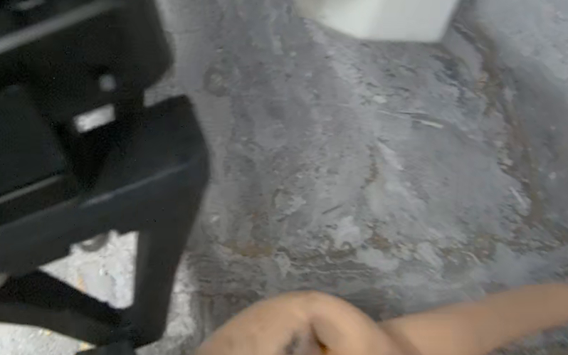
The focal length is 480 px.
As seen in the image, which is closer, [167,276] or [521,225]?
[167,276]

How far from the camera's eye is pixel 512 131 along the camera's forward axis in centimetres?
25.3

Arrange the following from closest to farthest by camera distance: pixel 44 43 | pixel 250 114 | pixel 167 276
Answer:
pixel 44 43 → pixel 167 276 → pixel 250 114

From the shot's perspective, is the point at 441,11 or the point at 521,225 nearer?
the point at 441,11

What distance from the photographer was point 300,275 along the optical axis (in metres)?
0.213

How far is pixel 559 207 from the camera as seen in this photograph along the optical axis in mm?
250

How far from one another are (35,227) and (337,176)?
16.4 cm

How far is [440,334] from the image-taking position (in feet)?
0.553

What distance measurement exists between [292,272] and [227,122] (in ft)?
0.226

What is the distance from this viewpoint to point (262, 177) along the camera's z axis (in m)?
0.218

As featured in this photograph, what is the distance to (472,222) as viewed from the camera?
238 mm

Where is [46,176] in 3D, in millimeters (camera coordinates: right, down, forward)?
(-39, 0, 73)

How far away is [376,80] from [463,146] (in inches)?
1.91

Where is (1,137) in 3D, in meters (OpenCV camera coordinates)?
(-0.043, -0.006, 0.065)

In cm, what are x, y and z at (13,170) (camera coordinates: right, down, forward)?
(-4.3, -0.1, 6.9)

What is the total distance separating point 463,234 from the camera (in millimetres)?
235

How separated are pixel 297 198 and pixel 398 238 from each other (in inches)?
1.84

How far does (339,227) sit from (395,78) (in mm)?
75

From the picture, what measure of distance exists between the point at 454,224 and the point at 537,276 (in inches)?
1.57

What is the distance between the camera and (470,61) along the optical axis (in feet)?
0.846

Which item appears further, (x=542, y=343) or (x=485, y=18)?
(x=485, y=18)

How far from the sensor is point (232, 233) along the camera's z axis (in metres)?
0.210

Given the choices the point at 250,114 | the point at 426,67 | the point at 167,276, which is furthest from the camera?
the point at 426,67
